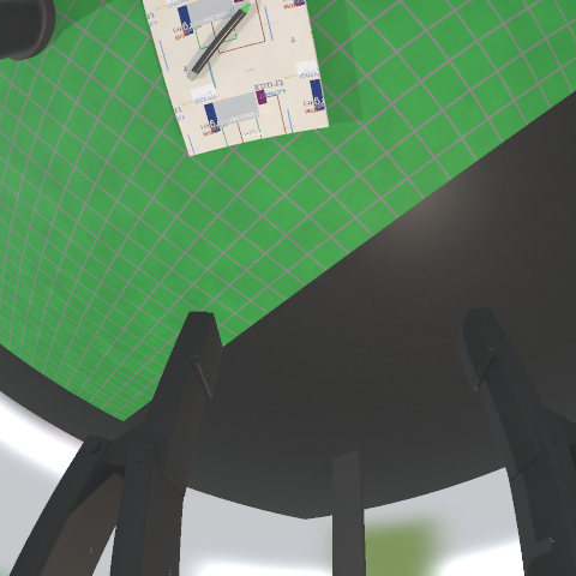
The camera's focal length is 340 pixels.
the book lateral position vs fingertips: Left by 7.8 cm.
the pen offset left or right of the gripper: Left by 9.5 cm.
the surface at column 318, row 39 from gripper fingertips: 29.6 cm.
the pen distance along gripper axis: 24.5 cm.
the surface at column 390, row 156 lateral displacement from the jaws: Right by 7.5 cm.
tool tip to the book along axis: 25.5 cm.
